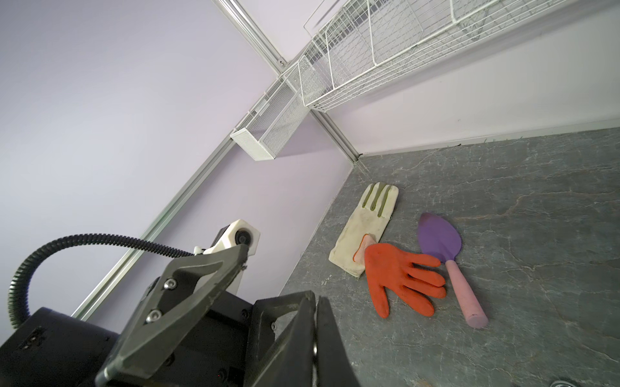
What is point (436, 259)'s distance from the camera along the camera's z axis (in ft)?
1.262

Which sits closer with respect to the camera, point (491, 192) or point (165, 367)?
point (165, 367)

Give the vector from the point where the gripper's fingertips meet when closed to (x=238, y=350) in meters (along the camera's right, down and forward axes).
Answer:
(-0.060, 0.074, 0.081)

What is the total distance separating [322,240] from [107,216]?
21.51 inches

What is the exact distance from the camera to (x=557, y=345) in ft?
0.839

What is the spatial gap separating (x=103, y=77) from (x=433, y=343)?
0.831 metres

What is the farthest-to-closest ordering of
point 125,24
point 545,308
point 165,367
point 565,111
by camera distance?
1. point 125,24
2. point 565,111
3. point 545,308
4. point 165,367

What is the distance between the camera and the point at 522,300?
29.7 cm

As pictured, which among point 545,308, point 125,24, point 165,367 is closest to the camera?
point 165,367

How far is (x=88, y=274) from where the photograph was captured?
48.9 centimetres

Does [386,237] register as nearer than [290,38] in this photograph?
Yes

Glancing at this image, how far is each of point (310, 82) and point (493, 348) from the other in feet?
1.986

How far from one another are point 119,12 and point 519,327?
94.8 centimetres

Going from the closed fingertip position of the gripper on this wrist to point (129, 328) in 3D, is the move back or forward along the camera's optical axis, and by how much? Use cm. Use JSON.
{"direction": "forward", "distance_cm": 3.8}

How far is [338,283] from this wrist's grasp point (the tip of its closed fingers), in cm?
48.1

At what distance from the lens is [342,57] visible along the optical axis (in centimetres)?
55.0

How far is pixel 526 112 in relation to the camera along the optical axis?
43.3 centimetres

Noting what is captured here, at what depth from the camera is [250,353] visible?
6.77 inches

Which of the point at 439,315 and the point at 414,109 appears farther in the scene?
the point at 414,109

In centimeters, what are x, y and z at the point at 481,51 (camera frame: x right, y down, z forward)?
(31.4, -23.6, 40.5)

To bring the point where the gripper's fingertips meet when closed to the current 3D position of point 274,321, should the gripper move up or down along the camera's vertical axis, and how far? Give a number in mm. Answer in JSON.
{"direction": "down", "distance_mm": 61}

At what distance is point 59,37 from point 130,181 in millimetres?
310

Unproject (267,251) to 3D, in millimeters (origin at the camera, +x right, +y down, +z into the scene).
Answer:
(-147, 196, 701)

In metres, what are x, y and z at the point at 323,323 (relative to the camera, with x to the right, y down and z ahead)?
(0.003, 0.045, 0.075)

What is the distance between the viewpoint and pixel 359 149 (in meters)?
0.846

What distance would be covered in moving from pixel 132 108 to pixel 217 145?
0.661ft

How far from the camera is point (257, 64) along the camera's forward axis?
692 millimetres
